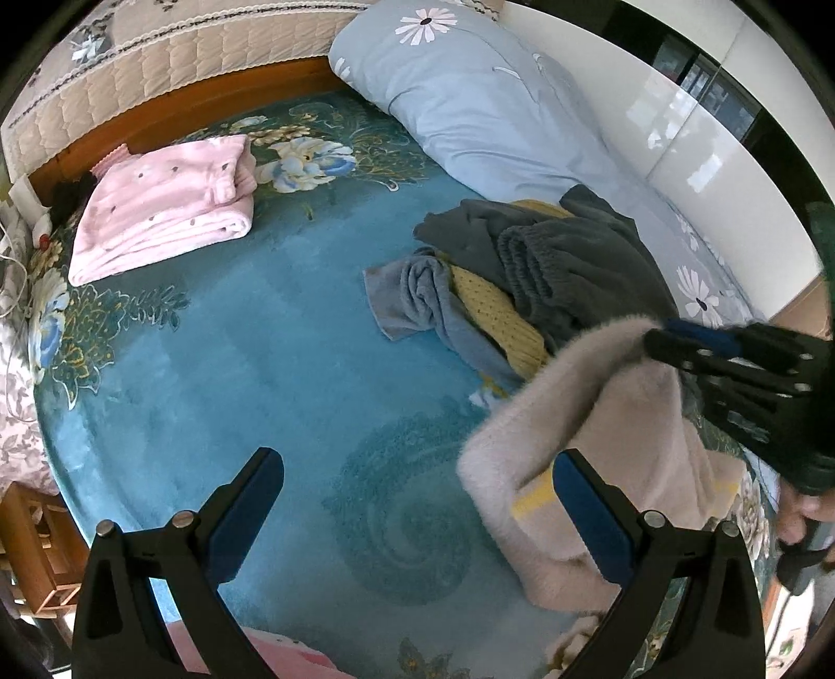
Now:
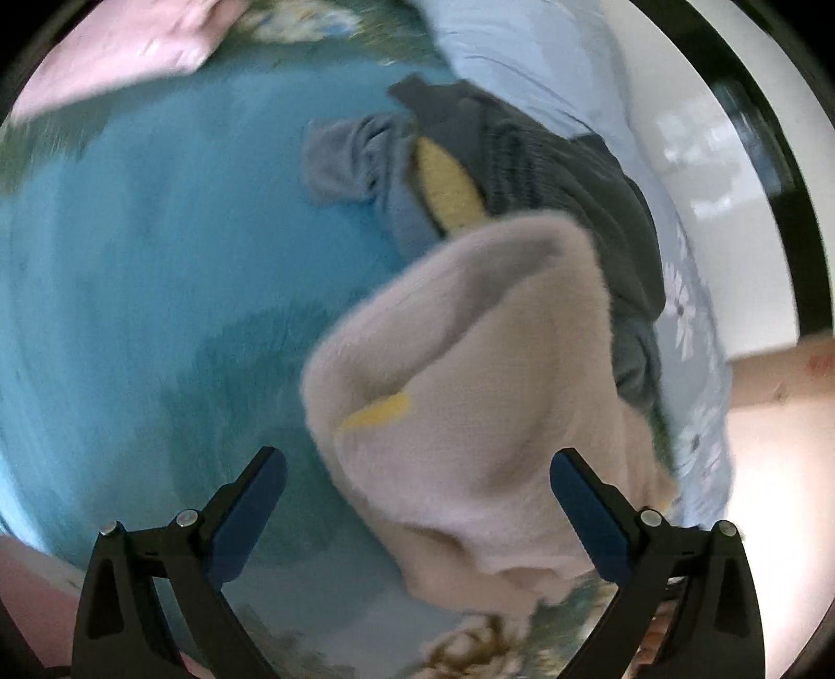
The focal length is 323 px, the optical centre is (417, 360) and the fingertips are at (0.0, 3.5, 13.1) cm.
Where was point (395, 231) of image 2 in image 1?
[457, 347]
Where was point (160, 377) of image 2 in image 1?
[318, 487]
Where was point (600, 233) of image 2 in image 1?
[610, 293]
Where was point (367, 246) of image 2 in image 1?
[440, 363]
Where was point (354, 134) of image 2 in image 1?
[404, 280]
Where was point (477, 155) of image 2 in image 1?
[496, 265]
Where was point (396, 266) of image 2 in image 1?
[467, 374]
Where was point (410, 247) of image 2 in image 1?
[472, 356]
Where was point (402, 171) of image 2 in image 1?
[448, 300]
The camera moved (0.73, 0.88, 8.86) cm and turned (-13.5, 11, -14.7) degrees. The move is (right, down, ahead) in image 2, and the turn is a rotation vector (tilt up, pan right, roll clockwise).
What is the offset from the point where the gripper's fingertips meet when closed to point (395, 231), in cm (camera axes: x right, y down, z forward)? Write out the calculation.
Match in image 1: (457, 347)
Lens distortion: too large to triangulate
Estimated depth ≈ 22.8 cm
Right of the camera ≈ -1.6 cm
Down from the camera ≈ -9.7 cm
From the fingertips = (right, down, depth) − fingertips = (-1.6, -9.7, 22.8) − (0.0, 3.5, 13.1) = (-1.6, -13.2, 9.7) cm
Would closing now pinch that exact spot? no
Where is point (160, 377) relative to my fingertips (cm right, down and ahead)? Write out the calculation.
Match in image 1: (318, 487)
Lens distortion: too large to triangulate
Estimated depth ≈ 14.4 cm
Right of the camera ≈ -15.0 cm
Down from the camera ≈ 1.0 cm
From the fingertips = (right, down, depth) − fingertips = (-15.0, 1.0, 14.4) − (0.0, 3.5, 13.1) = (-15.0, -2.5, 1.3) cm
Would closing now pinch that exact spot? no
